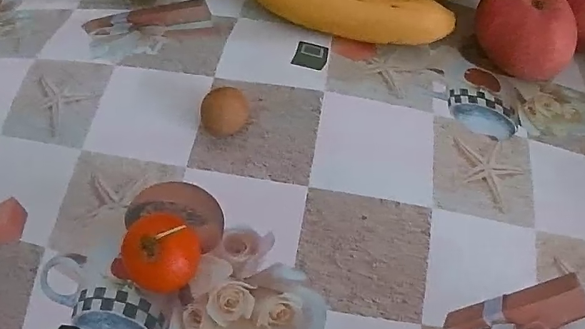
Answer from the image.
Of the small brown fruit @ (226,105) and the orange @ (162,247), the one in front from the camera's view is the orange.
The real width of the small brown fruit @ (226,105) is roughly 1.0 inches.
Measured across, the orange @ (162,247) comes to 1.4 inches.
